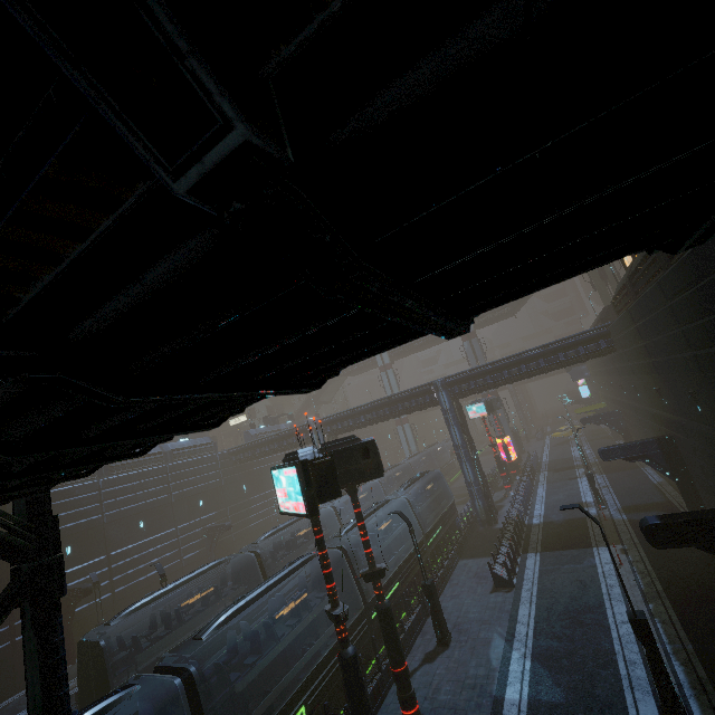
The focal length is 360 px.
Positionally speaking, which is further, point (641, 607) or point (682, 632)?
point (641, 607)

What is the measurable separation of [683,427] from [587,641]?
35.1 ft

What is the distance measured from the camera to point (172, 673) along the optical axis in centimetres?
1038

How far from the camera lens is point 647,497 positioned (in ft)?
81.5

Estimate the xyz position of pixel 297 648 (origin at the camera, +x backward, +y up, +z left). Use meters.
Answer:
(-15.64, -12.73, 2.61)

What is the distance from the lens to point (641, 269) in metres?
15.6

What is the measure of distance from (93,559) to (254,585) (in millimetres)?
17349

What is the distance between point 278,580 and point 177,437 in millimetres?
41221

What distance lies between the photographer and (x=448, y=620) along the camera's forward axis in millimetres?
17172

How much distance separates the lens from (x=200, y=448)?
39.9 meters

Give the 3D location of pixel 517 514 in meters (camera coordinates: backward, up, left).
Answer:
(-25.06, -11.00, -11.24)

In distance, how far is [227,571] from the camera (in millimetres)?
36719

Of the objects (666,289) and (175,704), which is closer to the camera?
(175,704)

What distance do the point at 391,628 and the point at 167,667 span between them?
271 inches

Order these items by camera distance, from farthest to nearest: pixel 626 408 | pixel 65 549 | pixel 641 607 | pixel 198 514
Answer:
pixel 198 514 > pixel 626 408 > pixel 65 549 > pixel 641 607

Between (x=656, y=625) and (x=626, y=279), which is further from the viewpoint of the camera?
(x=626, y=279)

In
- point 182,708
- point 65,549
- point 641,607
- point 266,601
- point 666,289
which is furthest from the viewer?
point 65,549

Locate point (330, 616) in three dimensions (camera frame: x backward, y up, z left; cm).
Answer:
(-1029, -744, 79)

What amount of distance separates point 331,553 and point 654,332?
696 inches

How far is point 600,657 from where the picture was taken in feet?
40.8

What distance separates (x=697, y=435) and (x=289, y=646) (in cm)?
1931

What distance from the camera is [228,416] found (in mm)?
3840

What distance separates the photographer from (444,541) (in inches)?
979
